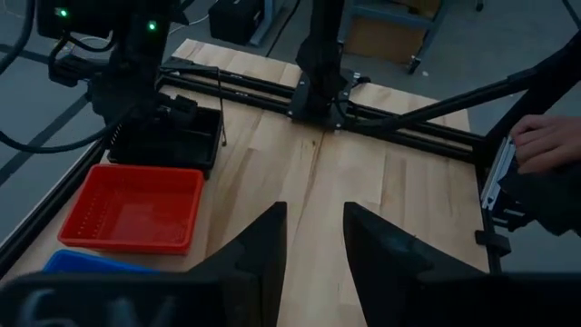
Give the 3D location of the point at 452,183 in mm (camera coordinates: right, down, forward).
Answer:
(328, 34, 600)

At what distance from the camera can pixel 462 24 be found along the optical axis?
9.036 feet

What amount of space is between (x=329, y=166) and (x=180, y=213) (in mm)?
292

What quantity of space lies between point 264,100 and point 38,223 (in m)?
0.46

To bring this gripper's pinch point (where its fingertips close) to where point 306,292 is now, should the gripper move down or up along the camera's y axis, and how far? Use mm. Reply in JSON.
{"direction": "down", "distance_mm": 169}

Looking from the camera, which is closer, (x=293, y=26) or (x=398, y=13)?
(x=398, y=13)

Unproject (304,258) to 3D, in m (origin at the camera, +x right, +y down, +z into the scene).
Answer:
(0.019, 0.146, 0.466)

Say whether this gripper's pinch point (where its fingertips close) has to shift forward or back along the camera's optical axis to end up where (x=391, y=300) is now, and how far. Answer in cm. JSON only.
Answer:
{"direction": "back", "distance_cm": 4.0}

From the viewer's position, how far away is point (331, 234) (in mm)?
498

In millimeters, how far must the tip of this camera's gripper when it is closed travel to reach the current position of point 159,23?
334

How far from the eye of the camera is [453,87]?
2.19 metres

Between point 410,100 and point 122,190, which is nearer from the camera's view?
point 122,190

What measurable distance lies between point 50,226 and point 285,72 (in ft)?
1.88

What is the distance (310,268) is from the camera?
458 millimetres

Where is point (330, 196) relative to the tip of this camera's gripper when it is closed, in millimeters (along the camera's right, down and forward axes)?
(61, 37, 437)

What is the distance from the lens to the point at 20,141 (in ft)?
5.10

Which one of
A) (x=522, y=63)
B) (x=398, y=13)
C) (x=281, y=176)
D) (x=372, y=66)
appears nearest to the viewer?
(x=281, y=176)

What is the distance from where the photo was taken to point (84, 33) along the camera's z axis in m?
0.32

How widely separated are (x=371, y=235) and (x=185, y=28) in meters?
2.64

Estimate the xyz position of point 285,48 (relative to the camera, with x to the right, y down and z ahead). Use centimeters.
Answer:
(-5.5, -91.8, 228.5)

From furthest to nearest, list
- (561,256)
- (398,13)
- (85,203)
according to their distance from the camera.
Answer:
(398,13)
(561,256)
(85,203)

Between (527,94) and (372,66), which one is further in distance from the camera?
(372,66)

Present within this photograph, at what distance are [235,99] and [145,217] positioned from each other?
33.7cm

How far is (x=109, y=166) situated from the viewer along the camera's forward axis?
0.41m

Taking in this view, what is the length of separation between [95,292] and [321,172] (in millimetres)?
550

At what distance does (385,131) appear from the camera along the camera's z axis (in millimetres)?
631

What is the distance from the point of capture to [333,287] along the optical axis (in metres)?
0.45
